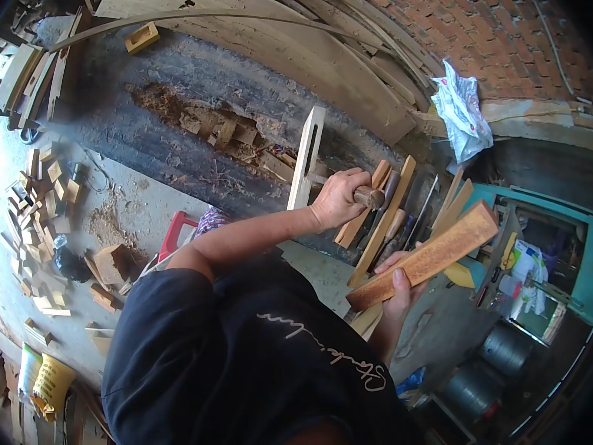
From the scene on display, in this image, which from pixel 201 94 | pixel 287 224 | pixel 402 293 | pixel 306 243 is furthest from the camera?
pixel 306 243

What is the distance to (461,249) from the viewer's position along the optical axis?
22.6 centimetres

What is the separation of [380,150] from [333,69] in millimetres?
500

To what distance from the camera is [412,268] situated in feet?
0.934

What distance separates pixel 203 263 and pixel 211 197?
0.289m

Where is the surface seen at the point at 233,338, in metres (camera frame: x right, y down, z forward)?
(-0.055, 0.102, 0.177)

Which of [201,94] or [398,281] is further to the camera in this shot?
[201,94]

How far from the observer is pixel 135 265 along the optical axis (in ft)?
3.532

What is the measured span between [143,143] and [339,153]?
0.517 metres

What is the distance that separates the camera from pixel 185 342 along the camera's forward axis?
0.155 metres

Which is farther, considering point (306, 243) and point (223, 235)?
point (306, 243)

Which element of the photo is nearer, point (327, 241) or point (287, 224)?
point (287, 224)

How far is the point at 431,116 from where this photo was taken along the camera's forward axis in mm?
1069

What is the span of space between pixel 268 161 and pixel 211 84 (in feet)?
2.404

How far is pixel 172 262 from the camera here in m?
0.265

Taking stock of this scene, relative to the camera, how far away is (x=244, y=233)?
32.3 centimetres

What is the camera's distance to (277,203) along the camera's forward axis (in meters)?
0.587

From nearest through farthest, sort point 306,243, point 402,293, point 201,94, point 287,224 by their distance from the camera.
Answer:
point 402,293 < point 287,224 < point 201,94 < point 306,243

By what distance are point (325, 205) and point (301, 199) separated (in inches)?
7.63

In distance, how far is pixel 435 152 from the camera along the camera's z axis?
56.07 inches

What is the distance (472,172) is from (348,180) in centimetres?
213.0

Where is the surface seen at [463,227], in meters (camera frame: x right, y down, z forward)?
(0.198, 0.006, 0.216)

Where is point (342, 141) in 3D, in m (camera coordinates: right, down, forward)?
(0.131, -0.227, 0.604)
